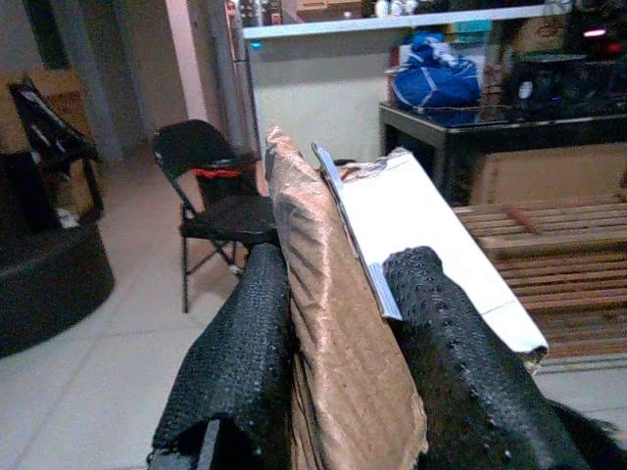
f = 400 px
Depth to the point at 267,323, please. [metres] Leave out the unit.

0.064

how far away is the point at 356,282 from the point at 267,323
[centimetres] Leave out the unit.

2.1

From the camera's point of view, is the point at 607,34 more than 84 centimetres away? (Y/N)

Y

